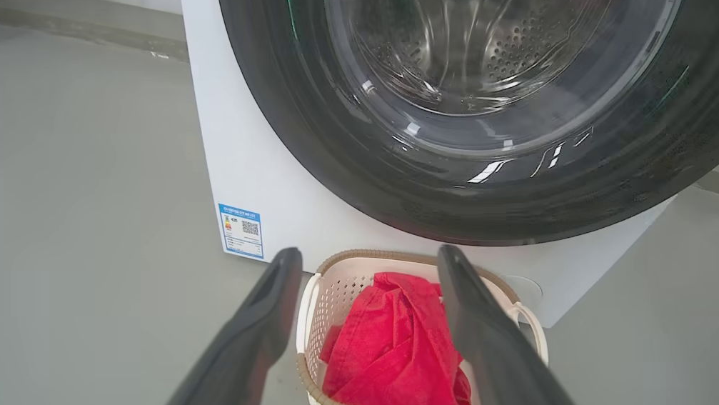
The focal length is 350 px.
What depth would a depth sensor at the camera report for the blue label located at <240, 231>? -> Roughly 57.3 cm.
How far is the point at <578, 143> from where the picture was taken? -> About 38.6 cm from the camera.
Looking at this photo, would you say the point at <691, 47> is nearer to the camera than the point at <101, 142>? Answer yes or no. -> Yes
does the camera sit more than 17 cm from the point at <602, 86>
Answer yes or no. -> Yes
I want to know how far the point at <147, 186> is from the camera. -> It's about 70.5 cm away.
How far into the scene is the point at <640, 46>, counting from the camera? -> The point at <640, 46> sits about 33.1 cm away.
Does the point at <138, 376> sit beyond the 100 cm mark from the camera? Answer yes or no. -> No
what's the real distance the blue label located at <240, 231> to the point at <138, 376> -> It's about 24.5 cm.
